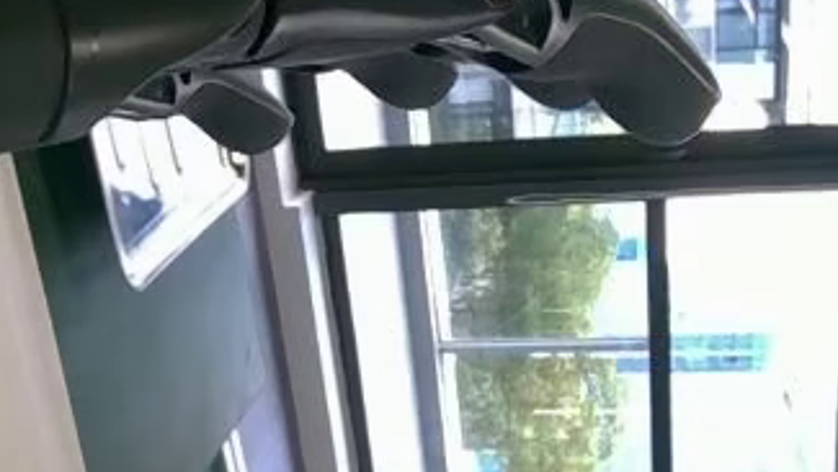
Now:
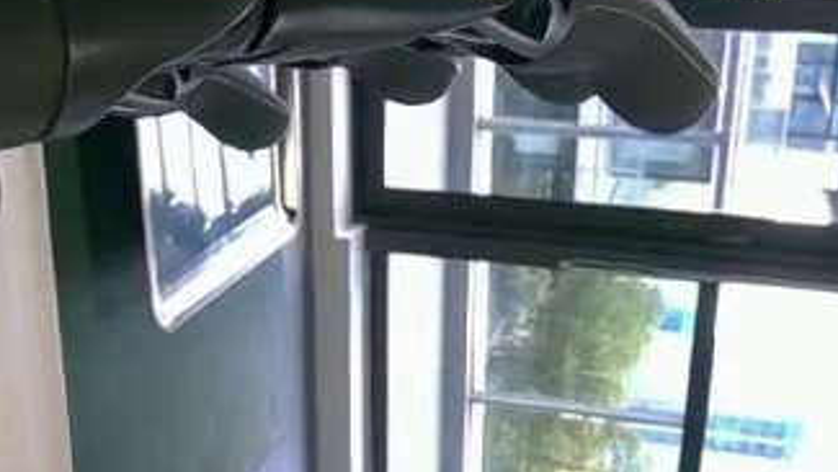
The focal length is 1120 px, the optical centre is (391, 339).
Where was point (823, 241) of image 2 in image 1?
[761, 144]
